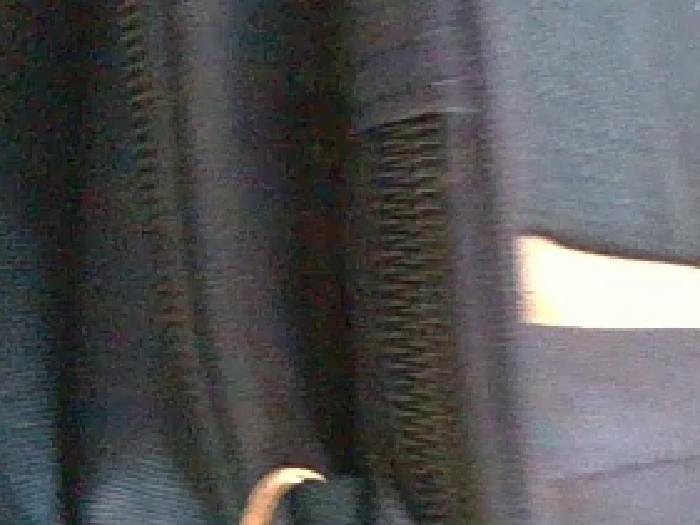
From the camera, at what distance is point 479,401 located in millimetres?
107

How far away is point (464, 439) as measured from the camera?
0.107 meters

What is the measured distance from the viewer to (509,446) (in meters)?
0.107

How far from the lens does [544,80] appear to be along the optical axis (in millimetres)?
118

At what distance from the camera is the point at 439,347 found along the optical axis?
107mm

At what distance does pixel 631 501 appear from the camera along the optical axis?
131mm

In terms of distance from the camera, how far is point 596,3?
0.131m

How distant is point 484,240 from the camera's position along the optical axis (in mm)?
107

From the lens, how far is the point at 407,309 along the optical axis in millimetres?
108
